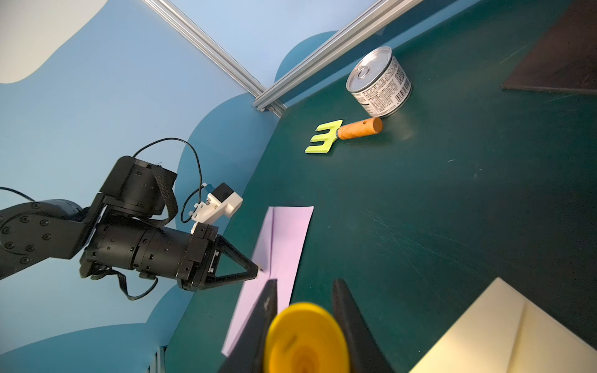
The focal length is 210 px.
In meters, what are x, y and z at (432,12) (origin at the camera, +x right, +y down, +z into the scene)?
(0.224, -0.250, 0.347)

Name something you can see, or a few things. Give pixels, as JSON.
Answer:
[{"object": "glue stick", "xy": [305, 336]}]

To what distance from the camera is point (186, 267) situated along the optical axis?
0.245m

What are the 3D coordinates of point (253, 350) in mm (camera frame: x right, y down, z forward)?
(-15, 53, 67)

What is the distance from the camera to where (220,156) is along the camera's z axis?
2.063 feet

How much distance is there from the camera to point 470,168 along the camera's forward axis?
7.98 inches

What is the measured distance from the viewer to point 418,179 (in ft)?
0.775

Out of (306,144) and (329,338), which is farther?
(306,144)

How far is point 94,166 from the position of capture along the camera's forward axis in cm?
47.5

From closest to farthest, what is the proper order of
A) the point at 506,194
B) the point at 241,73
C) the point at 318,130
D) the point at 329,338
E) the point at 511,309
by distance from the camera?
the point at 329,338 → the point at 511,309 → the point at 506,194 → the point at 318,130 → the point at 241,73

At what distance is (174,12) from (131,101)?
26.1cm

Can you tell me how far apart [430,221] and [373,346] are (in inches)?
6.95

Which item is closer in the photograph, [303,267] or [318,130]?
[303,267]

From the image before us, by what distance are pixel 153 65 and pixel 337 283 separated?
0.683m

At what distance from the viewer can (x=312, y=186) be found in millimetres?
388

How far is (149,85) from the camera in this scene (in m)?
0.541

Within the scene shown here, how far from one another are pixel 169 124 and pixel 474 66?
0.642 m

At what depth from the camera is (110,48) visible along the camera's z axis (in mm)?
502
